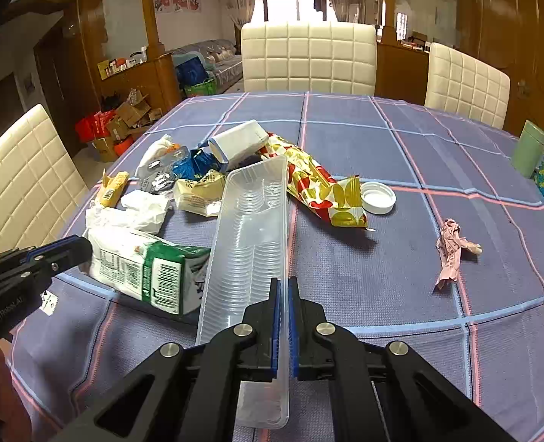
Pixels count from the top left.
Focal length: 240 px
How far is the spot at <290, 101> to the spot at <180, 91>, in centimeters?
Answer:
about 239.3cm
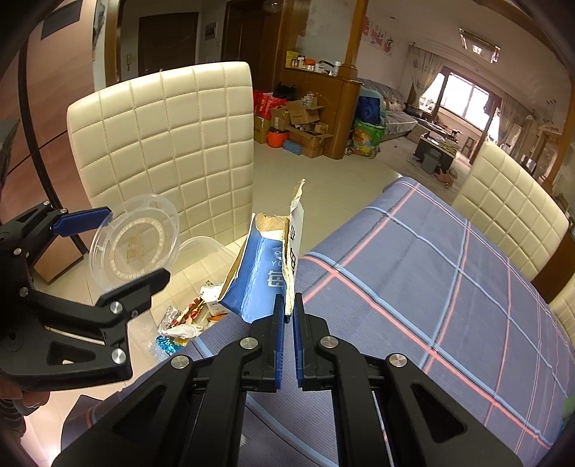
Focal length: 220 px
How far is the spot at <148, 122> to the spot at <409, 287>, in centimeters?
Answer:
about 50.0cm
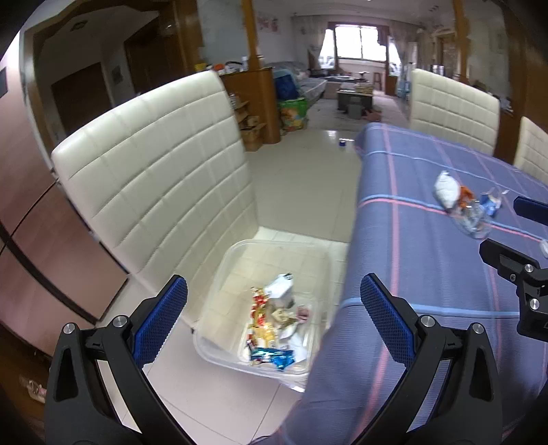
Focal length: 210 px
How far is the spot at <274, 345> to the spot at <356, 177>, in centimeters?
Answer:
about 157.4cm
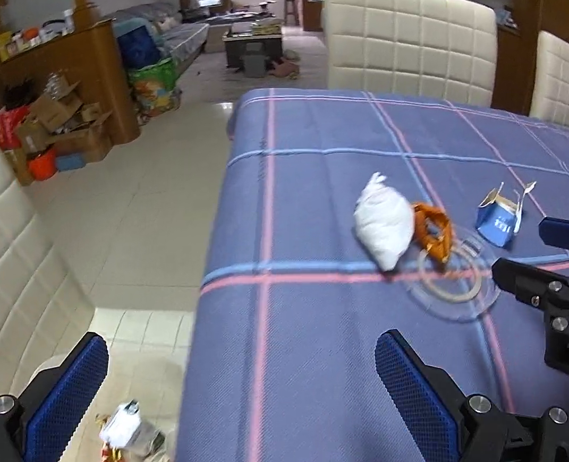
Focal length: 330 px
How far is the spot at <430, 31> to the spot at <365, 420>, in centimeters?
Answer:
about 69.0cm
